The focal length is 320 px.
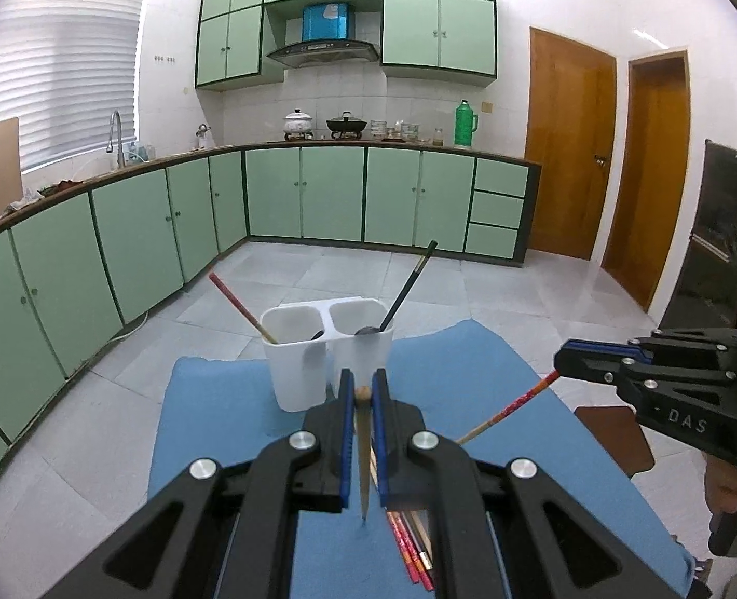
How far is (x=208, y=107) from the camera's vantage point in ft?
7.320

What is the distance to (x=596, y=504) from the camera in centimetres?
24.8

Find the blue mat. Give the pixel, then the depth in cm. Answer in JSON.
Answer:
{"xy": [237, 428], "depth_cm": 35.9}

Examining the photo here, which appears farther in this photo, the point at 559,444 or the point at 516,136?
the point at 516,136

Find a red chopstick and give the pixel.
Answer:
(237, 305)

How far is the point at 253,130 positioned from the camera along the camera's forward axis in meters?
2.523

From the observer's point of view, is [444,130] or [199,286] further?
[444,130]

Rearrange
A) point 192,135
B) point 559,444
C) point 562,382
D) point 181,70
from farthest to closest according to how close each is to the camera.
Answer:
point 192,135
point 181,70
point 562,382
point 559,444

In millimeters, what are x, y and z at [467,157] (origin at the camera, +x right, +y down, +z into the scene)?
(661, -940, 1895)

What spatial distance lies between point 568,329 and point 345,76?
98.57 inches

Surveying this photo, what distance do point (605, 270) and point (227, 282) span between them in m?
3.150

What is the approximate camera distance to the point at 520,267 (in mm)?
2228

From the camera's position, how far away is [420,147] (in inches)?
75.87

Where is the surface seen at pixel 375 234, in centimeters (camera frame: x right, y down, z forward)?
(5.2, -47.5, 229.6)

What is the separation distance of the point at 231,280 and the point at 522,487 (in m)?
2.004

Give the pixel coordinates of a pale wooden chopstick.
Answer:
(363, 460)

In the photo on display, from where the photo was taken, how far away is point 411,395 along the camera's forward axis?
0.431m

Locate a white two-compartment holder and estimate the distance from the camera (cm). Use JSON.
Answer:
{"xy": [326, 346], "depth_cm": 34.8}

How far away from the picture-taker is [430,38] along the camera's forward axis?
1599mm

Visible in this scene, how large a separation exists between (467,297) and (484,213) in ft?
2.308

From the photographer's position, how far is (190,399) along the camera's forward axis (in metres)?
0.390
